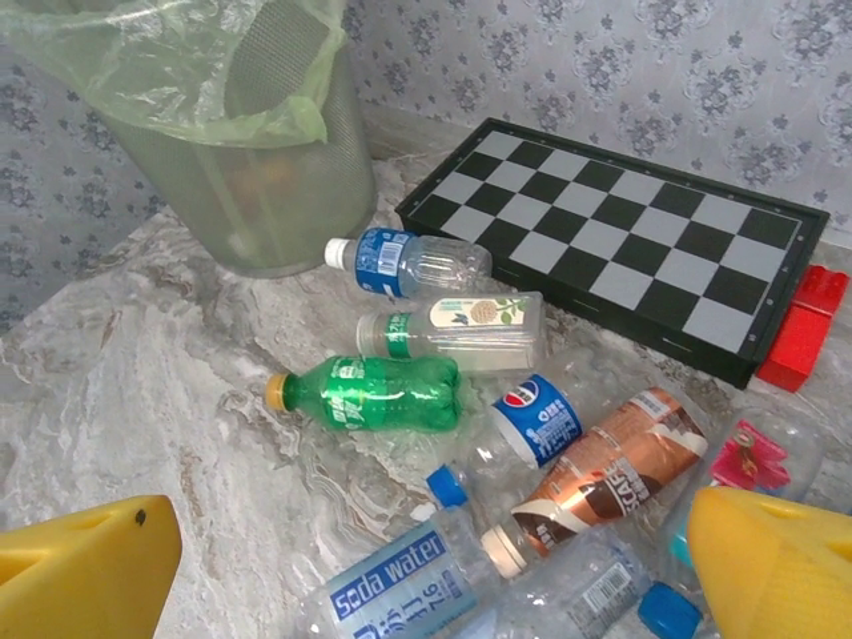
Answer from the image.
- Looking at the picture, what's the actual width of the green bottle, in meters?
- ~0.06 m
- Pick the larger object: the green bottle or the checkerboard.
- the checkerboard
